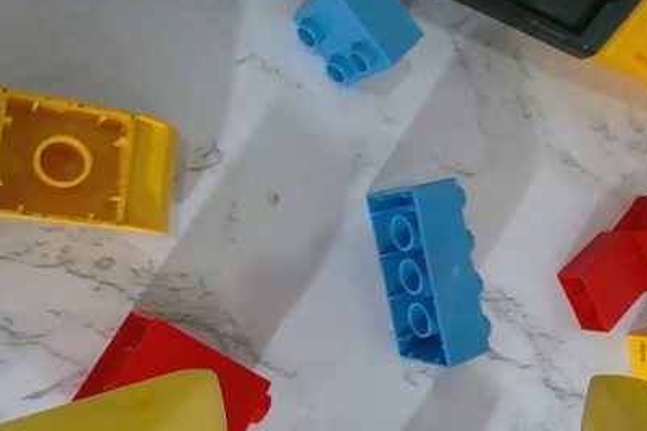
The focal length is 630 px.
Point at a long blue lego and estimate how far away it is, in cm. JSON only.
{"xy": [428, 271], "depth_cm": 21.2}
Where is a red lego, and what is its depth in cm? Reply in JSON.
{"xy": [183, 349], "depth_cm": 16.6}
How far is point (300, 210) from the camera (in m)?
0.221
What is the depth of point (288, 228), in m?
0.218
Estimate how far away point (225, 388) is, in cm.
17.1
